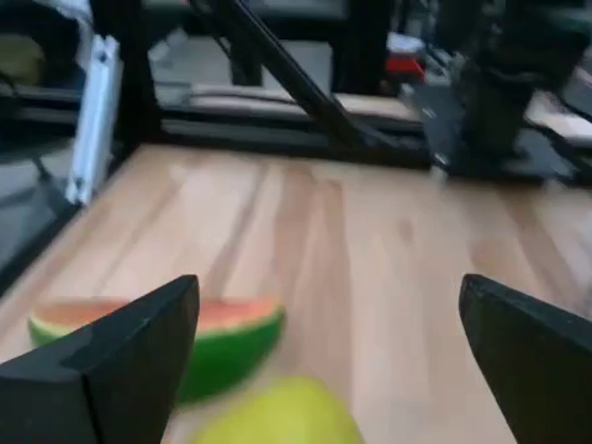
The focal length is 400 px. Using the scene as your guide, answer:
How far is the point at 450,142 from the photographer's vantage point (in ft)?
1.309

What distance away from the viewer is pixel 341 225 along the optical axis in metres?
0.337

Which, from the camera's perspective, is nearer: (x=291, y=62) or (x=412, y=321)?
(x=412, y=321)

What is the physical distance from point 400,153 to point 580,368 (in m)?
0.353

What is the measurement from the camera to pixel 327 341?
248 mm

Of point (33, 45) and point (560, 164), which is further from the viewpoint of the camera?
point (33, 45)

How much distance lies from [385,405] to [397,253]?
125mm

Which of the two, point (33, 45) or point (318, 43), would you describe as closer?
point (318, 43)

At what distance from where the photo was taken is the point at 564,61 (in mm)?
320

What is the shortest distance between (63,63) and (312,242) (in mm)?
1401

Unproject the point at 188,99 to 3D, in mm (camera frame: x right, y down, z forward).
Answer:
(-127, -145, 469)

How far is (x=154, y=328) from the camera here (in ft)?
0.261

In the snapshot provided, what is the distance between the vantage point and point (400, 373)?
0.763 ft

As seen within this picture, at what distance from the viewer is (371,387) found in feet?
0.739

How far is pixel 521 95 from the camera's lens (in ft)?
1.154

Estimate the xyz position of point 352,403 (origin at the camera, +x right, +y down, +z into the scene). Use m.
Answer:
(0.031, 0.099, 0.217)

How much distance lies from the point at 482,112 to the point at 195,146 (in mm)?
285

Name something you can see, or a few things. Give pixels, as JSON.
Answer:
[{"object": "yellow-green fruit", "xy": [276, 419]}]
